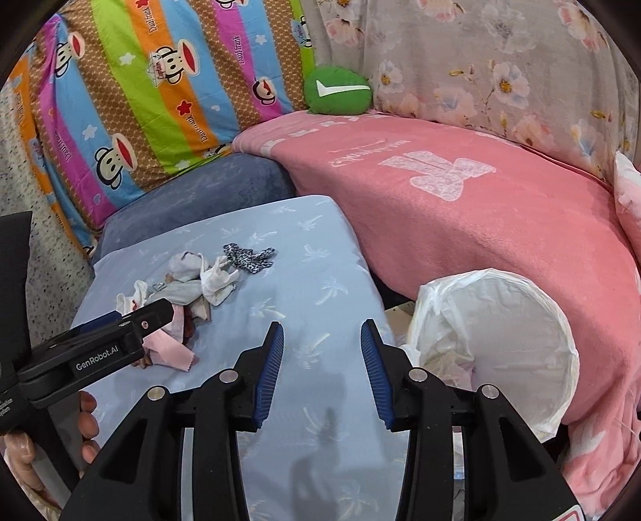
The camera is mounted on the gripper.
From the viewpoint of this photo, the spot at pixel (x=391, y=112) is 102 cm away.
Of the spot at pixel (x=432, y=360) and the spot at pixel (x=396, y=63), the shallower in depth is the spot at pixel (x=432, y=360).
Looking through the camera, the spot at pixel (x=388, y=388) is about 8 cm away.
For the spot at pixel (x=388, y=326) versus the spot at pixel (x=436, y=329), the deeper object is the spot at pixel (x=436, y=329).
